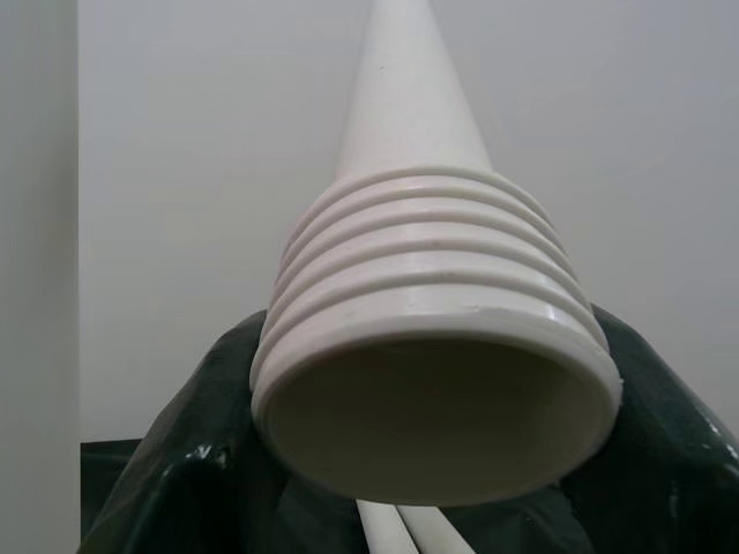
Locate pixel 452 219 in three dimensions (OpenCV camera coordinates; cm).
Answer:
(1.0, -0.7, 6.0)

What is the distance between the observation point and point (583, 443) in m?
0.064

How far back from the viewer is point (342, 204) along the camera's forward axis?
6.5cm

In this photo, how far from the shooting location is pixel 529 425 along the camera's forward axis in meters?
0.070

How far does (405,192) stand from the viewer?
6.2 cm

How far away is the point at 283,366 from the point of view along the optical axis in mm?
57

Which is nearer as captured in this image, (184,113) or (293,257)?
(293,257)

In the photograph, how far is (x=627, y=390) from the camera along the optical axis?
0.061 m

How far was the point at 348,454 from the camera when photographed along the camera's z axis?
72 mm

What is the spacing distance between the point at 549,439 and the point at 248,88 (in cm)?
45.2

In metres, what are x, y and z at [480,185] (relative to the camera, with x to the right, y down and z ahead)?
(0.016, -0.012, 0.066)

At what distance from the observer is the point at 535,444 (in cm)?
6.9

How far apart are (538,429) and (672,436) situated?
17mm

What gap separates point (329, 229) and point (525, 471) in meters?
0.045

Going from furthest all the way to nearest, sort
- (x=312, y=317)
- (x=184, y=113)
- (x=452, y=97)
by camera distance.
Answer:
(x=184, y=113) → (x=452, y=97) → (x=312, y=317)

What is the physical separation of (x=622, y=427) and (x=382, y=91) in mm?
76

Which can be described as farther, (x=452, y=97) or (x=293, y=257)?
(x=452, y=97)

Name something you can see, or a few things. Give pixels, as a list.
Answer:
- threaded leg (433,347)
